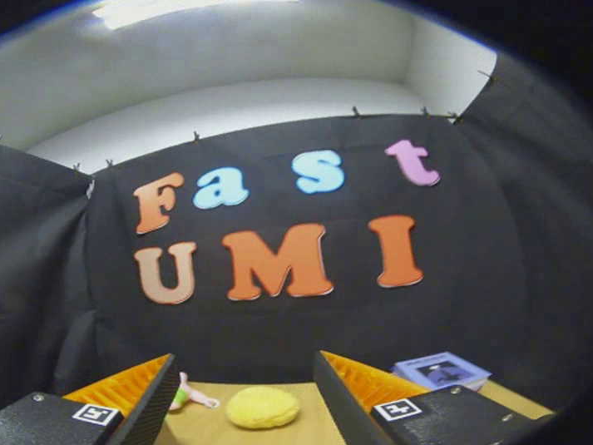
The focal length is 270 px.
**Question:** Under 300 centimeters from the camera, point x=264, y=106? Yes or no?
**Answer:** Yes.

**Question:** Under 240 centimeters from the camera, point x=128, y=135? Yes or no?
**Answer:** Yes.

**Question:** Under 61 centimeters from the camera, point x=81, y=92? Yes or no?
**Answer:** No.

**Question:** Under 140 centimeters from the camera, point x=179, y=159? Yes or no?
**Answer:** Yes.

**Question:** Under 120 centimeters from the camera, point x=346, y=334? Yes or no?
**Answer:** Yes.

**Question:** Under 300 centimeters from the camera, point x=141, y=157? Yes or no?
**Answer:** Yes.

